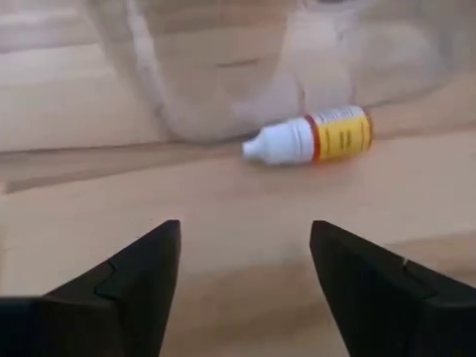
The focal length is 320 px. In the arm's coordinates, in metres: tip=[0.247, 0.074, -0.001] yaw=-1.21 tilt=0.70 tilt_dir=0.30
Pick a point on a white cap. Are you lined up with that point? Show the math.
White cap: at (310, 139)
Going straight down, the gripper lands at: (243, 244)
Offset right in the image ≈ 0.023 m
Offset up in the image ≈ 0.035 m
Image right, in the arm's axes = (cos(yaw), sin(yaw)) = (cos(-1.21), sin(-1.21)) = (0.353, -0.936)
Image up, in the arm's axes = (-sin(yaw), cos(yaw)) = (0.936, 0.353)
Move = offset right × image right + offset up × image up = 0.023 × (0.353, -0.936) + 0.035 × (0.936, 0.353) = (0.041, -0.009) m
Goal = tip + move = (0.247, 0.074) + (0.041, -0.009) = (0.288, 0.065) m
Length of the move = √(0.041² + (-0.009)²) = 0.042 m
Lined up (within 0.02 m)? 0.042 ≥ 0.02, so no
